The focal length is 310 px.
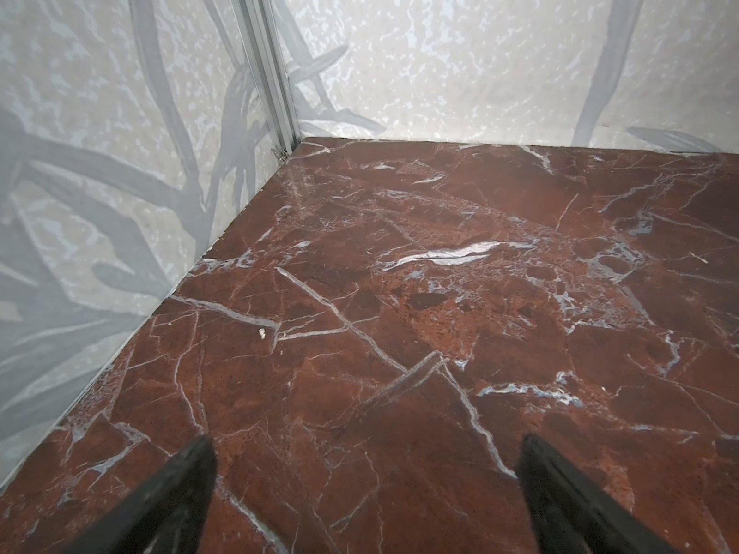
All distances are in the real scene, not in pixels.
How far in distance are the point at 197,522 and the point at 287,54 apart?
46.5cm

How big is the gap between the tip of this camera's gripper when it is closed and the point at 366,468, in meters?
0.08

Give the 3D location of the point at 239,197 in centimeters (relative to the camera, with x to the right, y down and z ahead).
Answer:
(-17.4, -9.9, 41.2)

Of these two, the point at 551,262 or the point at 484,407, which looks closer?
the point at 484,407

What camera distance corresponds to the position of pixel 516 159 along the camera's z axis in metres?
0.34

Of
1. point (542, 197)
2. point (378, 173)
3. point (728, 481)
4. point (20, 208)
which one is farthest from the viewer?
point (378, 173)

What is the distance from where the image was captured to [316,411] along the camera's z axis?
0.18 m

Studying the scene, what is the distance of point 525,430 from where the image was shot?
0.549 ft

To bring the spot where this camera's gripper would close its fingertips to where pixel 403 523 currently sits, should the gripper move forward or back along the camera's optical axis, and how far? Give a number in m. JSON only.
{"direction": "forward", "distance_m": 0.052}

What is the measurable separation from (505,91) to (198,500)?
436mm

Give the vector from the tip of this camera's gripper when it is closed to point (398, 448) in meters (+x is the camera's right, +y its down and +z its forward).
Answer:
(0.017, 0.035, 0.073)

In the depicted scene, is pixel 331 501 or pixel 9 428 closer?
pixel 331 501

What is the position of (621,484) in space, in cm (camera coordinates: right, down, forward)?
(12.0, 9.2, 14.9)

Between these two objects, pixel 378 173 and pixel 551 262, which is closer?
pixel 551 262

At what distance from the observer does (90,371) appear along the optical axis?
0.27m

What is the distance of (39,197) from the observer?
0.726 feet

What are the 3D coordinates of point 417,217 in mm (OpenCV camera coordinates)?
(45, -53, 294)

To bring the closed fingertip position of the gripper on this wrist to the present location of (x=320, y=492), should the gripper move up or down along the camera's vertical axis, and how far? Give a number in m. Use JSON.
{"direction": "down", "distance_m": 0.052}

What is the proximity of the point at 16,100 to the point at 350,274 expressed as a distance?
0.25m

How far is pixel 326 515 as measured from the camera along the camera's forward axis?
151 mm

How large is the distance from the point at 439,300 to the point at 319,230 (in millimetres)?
132

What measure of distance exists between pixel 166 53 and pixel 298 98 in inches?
6.93

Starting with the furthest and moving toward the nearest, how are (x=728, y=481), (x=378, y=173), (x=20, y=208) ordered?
(x=378, y=173)
(x=20, y=208)
(x=728, y=481)

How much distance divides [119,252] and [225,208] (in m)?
0.14

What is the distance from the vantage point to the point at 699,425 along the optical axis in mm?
161

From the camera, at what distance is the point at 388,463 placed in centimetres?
16.3

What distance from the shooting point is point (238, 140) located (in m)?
0.40
